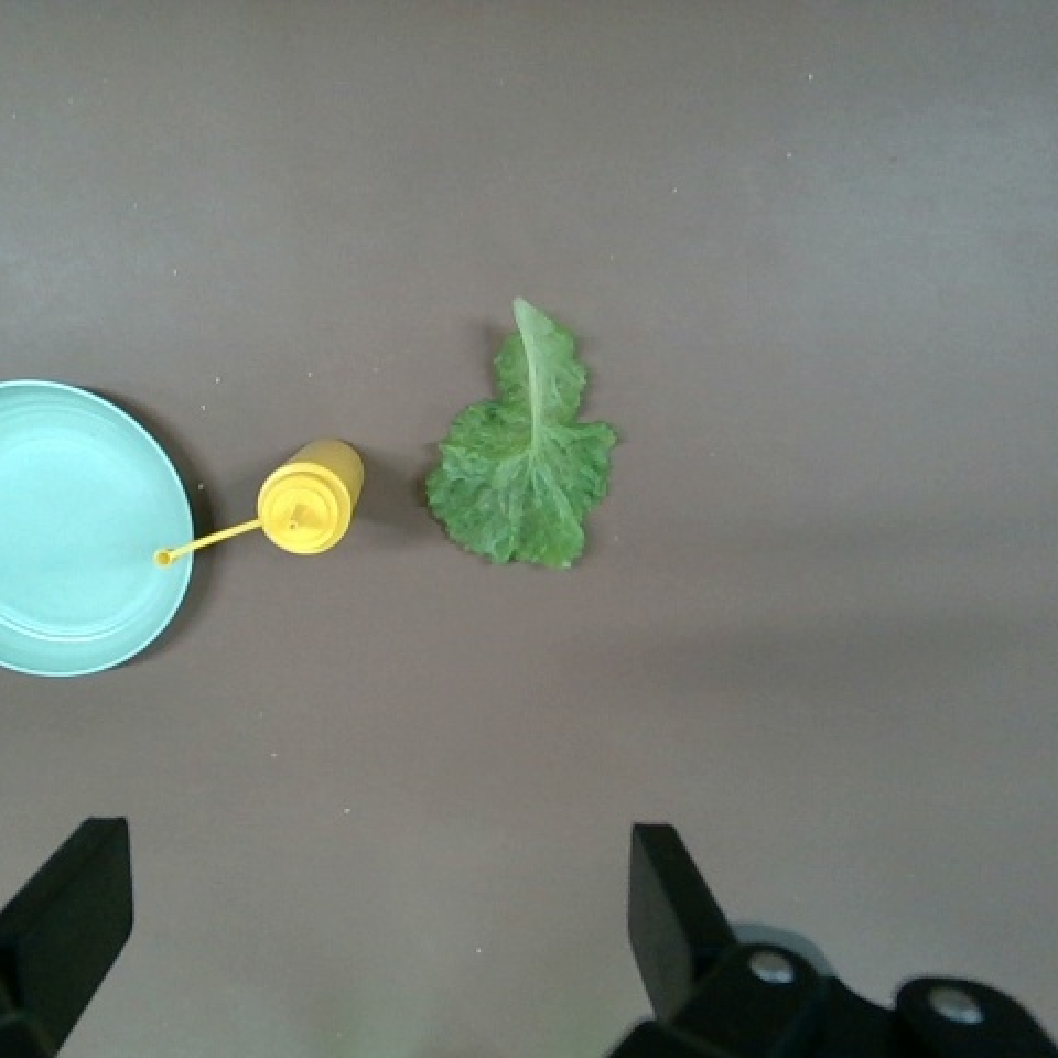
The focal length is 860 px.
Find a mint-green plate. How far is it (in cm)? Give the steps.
Location: (38, 501)
Edge pixels: (42, 382), (42, 675)
Size in the image = 675 - 382 = 293 px
Actual size ≈ 19.8 cm
Depth = focal length × actual size / size in the image = 860 × 19.8 / 293 = 58.1 cm
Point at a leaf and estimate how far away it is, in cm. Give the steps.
Location: (519, 479)
Edge pixels: (480, 554), (581, 365)
Size in the image = √((581 - 480)² + (554 - 365)²) = 214 px
Actual size ≈ 13.8 cm
Depth = focal length × actual size / size in the image = 860 × 13.8 / 214 = 55.5 cm
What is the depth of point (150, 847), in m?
0.63
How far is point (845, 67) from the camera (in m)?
0.51
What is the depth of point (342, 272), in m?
0.54
